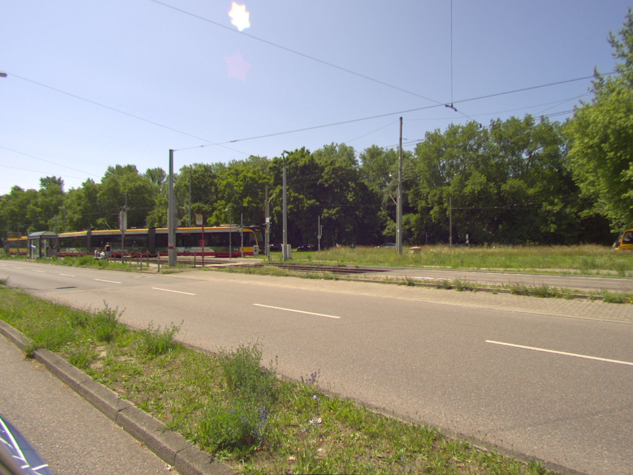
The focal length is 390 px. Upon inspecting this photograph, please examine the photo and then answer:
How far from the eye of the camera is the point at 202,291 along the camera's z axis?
44.5ft

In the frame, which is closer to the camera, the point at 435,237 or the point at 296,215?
the point at 296,215

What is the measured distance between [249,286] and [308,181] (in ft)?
149

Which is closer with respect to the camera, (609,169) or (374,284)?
(374,284)

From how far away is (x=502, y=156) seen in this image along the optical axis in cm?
7347

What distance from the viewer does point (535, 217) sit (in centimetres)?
6744

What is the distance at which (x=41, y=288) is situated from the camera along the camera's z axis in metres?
14.9

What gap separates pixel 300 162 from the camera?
61518 millimetres

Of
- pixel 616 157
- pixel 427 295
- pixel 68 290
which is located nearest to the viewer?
pixel 427 295

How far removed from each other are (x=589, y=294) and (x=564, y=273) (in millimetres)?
7360

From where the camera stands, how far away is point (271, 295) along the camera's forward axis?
12.5m

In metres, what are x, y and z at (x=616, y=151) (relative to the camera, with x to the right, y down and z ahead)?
(22.58, -6.26, 29.37)

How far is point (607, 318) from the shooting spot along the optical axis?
8.03 m

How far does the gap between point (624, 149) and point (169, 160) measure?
3212cm

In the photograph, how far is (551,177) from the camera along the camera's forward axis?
224 feet

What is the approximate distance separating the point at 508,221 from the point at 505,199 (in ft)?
17.6

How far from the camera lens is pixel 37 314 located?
8.24m

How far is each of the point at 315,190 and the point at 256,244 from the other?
20.8 m

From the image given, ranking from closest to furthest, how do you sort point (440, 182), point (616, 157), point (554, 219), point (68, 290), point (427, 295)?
point (427, 295) → point (68, 290) → point (616, 157) → point (554, 219) → point (440, 182)

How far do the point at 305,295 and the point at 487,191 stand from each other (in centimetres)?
6160

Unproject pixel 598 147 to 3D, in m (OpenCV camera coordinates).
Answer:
(22.18, -6.85, 30.74)

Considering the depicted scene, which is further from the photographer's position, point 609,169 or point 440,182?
point 440,182

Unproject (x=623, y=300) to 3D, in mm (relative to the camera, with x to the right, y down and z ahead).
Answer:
(7514, 1502, 9581)
